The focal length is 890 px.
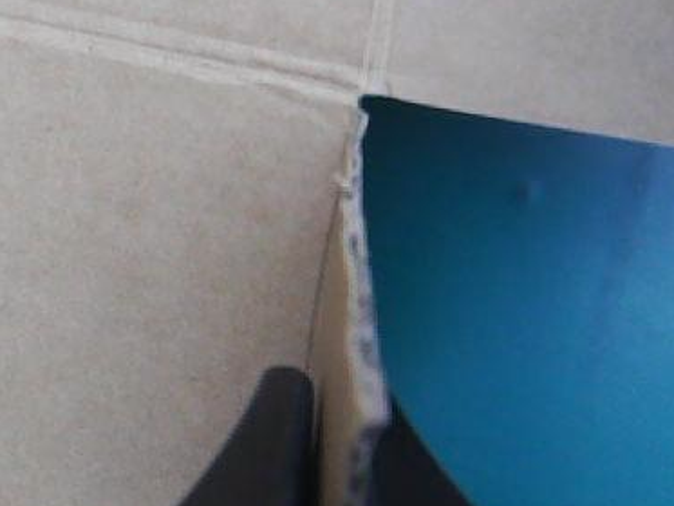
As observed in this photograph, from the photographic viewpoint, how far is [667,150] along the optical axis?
0.573 feet

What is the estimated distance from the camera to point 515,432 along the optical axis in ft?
0.65

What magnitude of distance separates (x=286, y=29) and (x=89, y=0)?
0.04m

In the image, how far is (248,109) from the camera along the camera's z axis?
18.4cm

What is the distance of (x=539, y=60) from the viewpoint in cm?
17.4

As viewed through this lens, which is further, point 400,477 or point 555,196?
point 555,196

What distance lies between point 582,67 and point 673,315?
2.10 inches

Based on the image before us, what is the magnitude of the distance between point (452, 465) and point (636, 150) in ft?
0.26

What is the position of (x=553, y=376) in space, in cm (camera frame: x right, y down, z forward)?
(4.5, 2.6, 19.2)

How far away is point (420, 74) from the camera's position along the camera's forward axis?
0.582 ft

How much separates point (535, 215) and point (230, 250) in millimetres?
65

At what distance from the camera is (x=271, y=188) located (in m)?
0.19

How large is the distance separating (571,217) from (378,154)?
0.04 meters

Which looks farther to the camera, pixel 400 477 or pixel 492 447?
pixel 492 447

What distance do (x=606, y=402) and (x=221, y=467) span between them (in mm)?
121

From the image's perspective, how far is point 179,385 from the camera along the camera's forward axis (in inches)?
8.01

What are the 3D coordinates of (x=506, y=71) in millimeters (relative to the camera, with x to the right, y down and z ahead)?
(33, -36, 175)

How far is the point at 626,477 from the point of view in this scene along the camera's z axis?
0.20m

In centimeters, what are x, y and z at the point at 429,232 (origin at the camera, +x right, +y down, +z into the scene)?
(1.9, -0.4, 18.6)

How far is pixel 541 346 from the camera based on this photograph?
190mm
